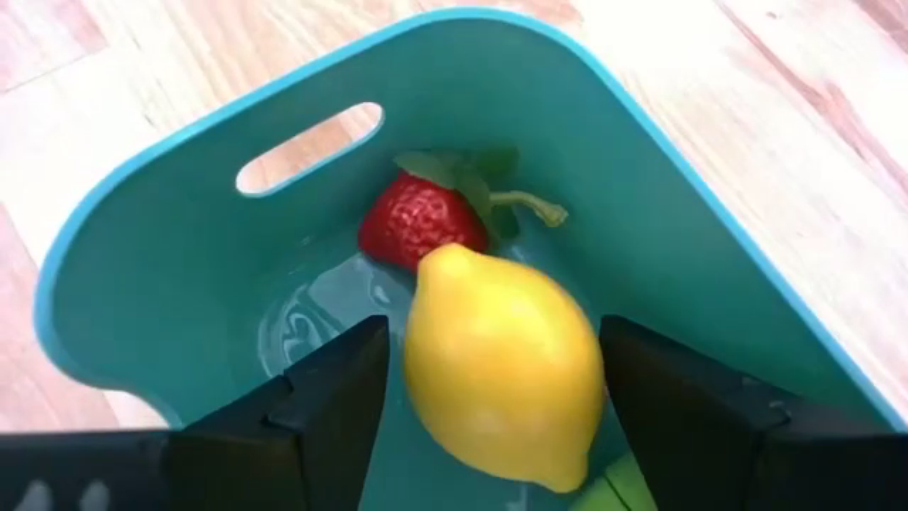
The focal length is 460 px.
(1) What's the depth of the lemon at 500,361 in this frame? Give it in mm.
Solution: 92
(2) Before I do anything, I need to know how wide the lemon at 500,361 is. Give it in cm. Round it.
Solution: 4
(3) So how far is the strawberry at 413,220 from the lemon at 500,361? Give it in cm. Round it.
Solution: 5
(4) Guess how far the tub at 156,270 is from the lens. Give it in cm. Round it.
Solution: 9
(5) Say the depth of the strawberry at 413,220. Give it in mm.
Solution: 119
